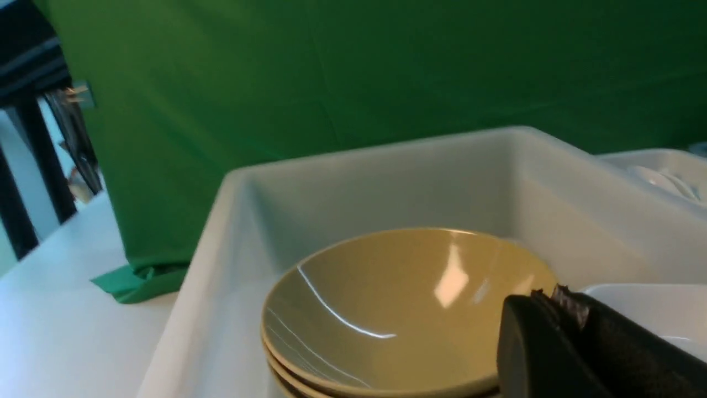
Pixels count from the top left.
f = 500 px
Prompt: Is the bowl seen at (402,310) less than 31 centimeters from the camera?
A) No B) Yes
Response: A)

Prompt: nearer the camera? point (413,129) or point (553,364)
A) point (553,364) B) point (413,129)
Response: A)

Prompt: Not the pixel distance, the real one: how far is the bowl seen at (402,310) from point (23,151)?
A) 95 centimeters B) 59 centimeters
Response: A)

Prompt: I need to know which is nearer the camera, point (615,253) or point (23,151).
A) point (615,253) B) point (23,151)
Response: A)

